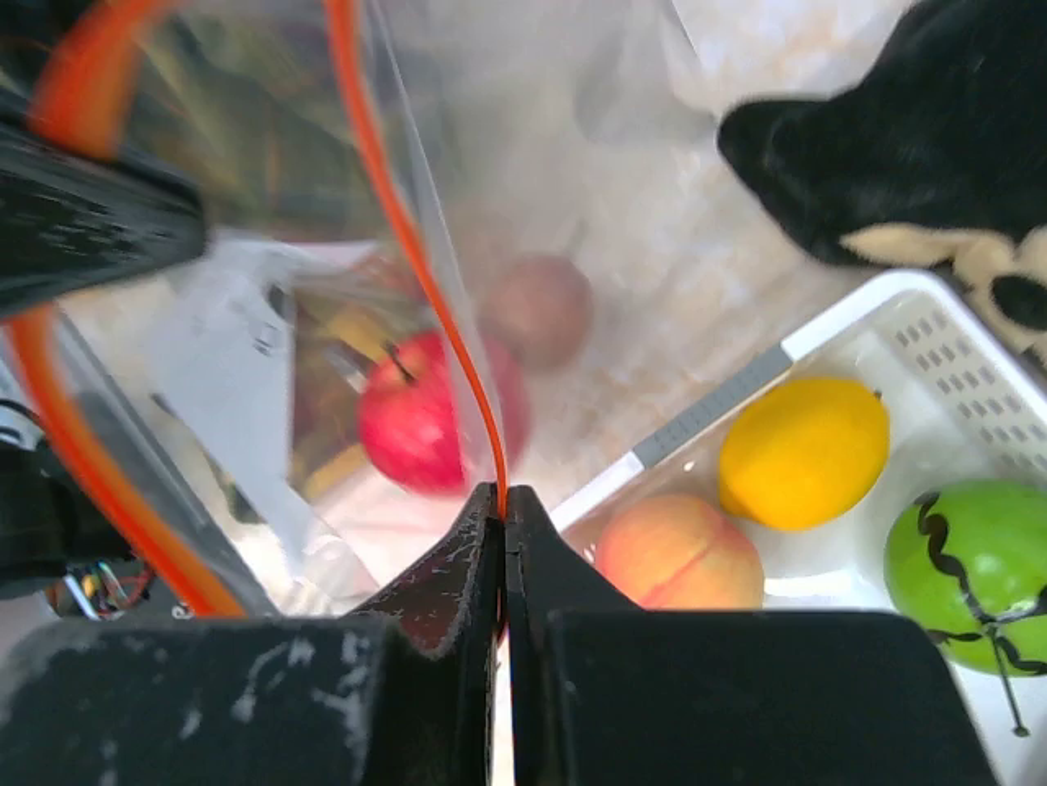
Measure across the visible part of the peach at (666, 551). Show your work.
True size: about 7.6 cm
Opposite edges: (596, 551), (756, 551)
Apparent size = 756 - 596 = 160 px
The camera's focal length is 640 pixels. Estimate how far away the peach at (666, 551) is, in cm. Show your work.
Depth = focal length * true size / apparent size = 640 * 7.6 / 160 = 30.4 cm
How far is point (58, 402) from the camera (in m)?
0.148
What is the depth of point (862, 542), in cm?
33.8
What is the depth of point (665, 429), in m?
0.291
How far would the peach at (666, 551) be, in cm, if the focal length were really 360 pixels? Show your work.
Depth = focal length * true size / apparent size = 360 * 7.6 / 160 = 17.1 cm
